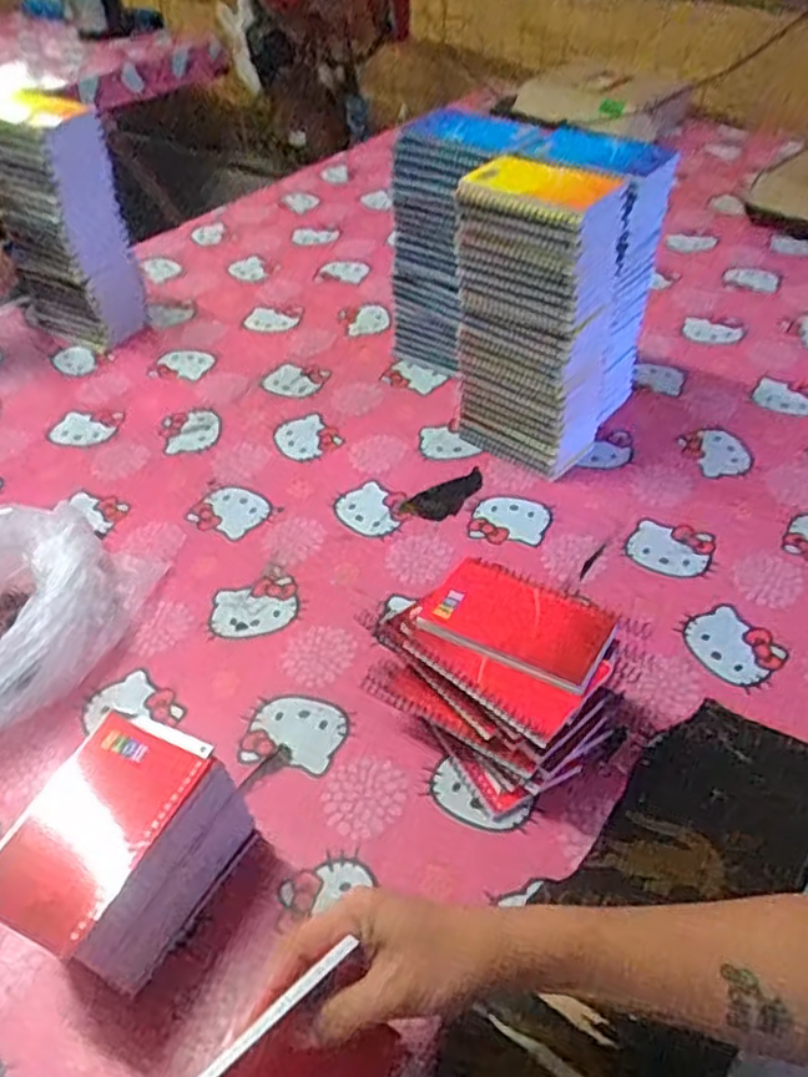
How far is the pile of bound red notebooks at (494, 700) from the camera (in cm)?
64.4
